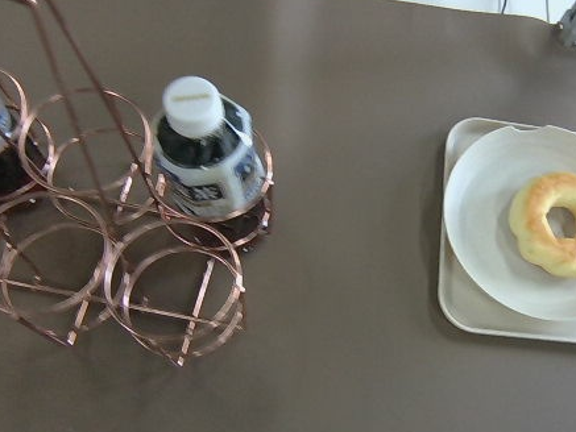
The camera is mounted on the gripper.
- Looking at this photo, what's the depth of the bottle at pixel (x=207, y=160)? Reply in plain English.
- About 0.361 m.
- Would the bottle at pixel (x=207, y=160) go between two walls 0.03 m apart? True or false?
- False.
